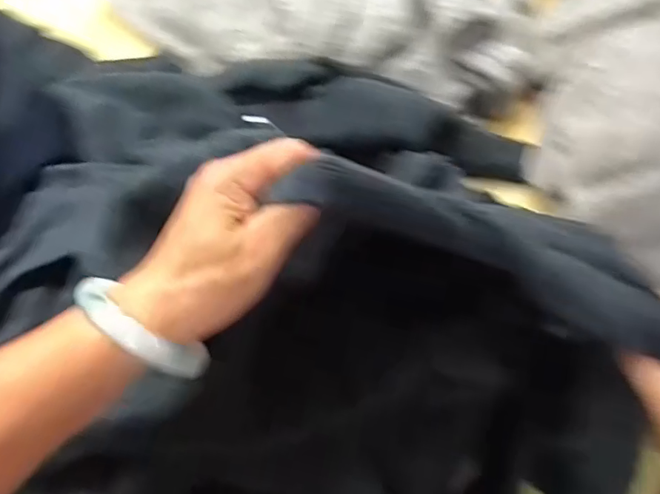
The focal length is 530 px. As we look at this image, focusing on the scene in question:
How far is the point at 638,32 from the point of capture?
63.5 centimetres

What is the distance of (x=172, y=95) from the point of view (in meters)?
0.592

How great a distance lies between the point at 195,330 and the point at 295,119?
426 mm

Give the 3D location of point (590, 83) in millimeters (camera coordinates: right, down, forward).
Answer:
(324, -206, 645)

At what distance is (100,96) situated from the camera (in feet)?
1.900

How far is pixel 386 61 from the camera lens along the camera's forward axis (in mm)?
650

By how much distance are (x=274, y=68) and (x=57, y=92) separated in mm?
254

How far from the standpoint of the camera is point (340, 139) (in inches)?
25.00

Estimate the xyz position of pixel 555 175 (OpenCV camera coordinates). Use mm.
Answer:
(281, -91, 654)

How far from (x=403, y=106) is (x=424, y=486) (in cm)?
41.9

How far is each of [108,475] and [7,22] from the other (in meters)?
0.670

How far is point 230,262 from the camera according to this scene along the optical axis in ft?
0.781

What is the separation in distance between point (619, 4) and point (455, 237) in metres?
0.568

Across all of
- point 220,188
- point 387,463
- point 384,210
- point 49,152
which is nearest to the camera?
point 220,188

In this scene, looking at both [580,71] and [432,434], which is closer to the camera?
[432,434]

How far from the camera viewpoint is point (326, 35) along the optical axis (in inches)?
25.24

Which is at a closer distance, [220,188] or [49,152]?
[220,188]

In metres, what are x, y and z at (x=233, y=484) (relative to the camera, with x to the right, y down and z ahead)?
(-0.062, 0.152, 0.351)

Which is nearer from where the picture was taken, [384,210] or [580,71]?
[384,210]

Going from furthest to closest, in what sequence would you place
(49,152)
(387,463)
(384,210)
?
(49,152), (387,463), (384,210)

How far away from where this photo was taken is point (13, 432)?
0.785ft

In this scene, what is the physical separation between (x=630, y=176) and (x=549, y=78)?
0.548 ft

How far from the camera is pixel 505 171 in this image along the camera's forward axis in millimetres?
700
